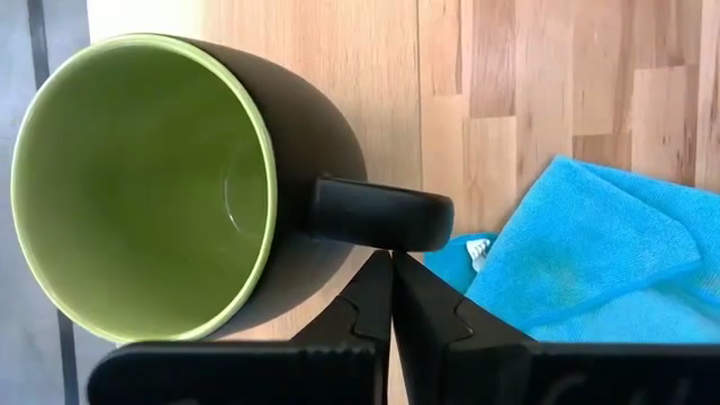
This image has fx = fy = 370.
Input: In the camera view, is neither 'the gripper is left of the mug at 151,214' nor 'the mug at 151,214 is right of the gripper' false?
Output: No.
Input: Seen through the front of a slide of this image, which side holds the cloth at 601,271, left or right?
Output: Right.
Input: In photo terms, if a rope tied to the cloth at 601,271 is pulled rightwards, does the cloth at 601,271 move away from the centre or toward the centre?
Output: Away from the centre.
